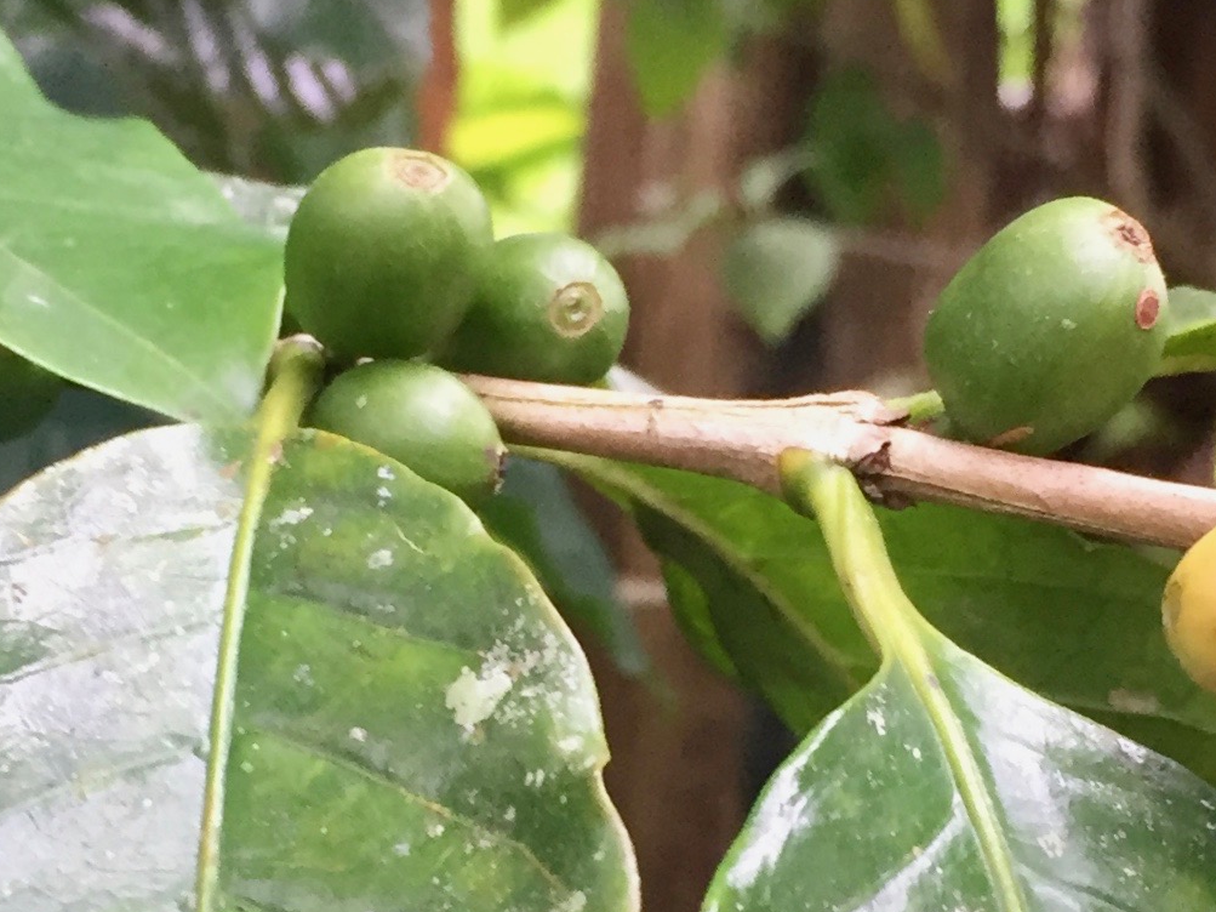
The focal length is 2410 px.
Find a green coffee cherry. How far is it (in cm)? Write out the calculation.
Location: (1048, 325)
Edges: (965, 435), (1132, 216)
Apparent size = √((1132 - 965)² + (435 - 216)²) = 275 px
True size ≈ 1.5 cm
Distance = focal length × true size / apparent size = 2410 × 1.5 / 275 = 13.1 cm
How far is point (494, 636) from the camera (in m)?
0.126
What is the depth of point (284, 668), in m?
0.126
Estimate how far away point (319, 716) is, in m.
0.125
